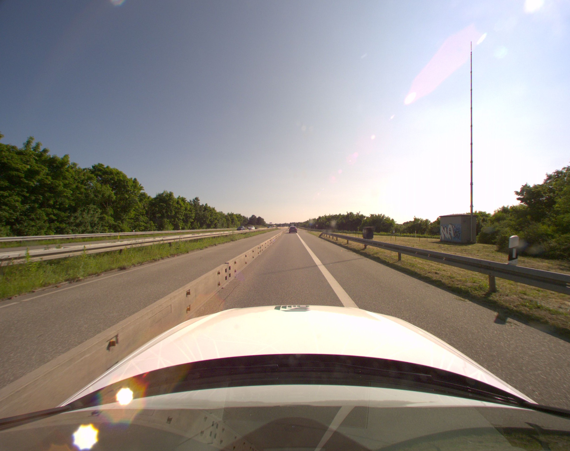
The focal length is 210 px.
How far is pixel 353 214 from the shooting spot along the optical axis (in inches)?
2613

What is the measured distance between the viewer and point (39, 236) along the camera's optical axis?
18.1m

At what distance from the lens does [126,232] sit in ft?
105

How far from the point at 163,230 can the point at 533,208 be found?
172 ft

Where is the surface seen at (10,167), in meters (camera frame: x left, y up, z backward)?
(23.40, 4.67, -17.94)

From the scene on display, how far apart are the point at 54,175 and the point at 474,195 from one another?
43.8 m

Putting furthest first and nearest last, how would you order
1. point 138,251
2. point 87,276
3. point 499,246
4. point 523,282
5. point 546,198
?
point 546,198
point 499,246
point 138,251
point 87,276
point 523,282

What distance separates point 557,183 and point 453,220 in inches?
495

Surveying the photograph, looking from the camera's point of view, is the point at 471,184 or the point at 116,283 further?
the point at 471,184

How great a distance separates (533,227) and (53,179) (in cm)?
4000

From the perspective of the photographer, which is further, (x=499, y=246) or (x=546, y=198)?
(x=546, y=198)

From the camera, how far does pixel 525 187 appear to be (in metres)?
18.0

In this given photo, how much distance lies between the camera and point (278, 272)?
22.7 ft

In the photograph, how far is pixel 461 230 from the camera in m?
21.7

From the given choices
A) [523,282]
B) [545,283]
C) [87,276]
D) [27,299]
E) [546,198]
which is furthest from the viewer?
[546,198]

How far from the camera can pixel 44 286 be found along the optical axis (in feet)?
18.3

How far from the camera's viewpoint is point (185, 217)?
51.9 metres

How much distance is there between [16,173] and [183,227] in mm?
33775

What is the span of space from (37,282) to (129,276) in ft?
6.29

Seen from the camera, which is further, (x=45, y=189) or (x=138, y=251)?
(x=45, y=189)

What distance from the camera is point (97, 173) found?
2865 cm

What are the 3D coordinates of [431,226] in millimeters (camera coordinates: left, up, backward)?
(-29943, -486, -44965)

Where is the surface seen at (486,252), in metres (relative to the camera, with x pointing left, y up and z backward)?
(-12.21, -1.72, -13.18)
